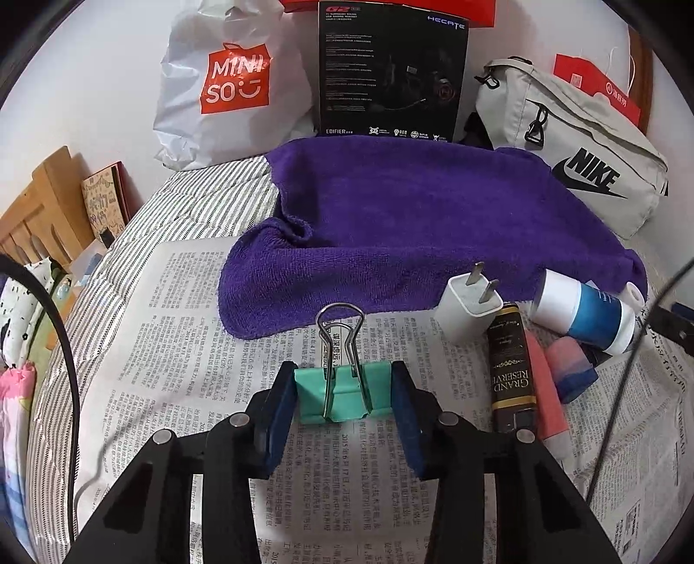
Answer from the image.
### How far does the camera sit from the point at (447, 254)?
About 5.0 in

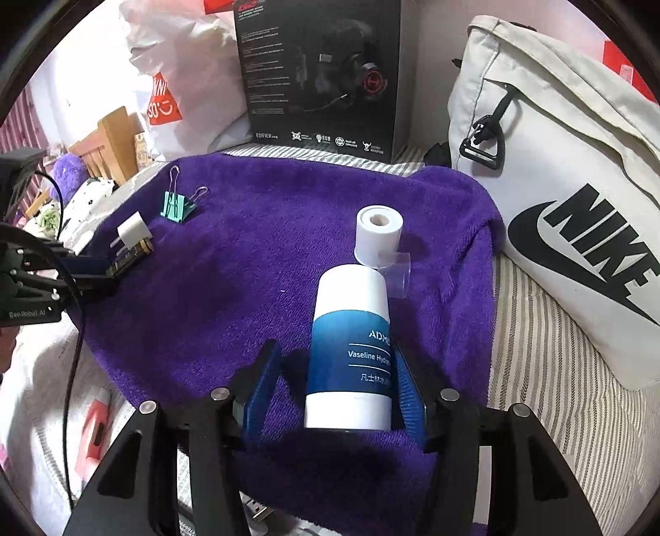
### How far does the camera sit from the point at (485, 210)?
About 5.6 in

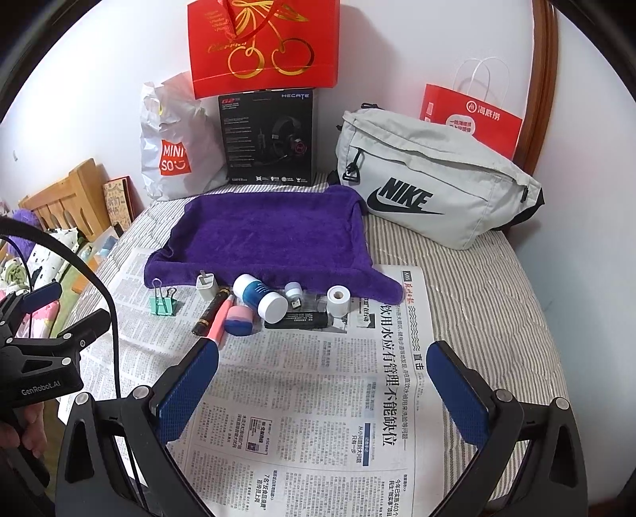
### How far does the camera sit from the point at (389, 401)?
About 9.2 in

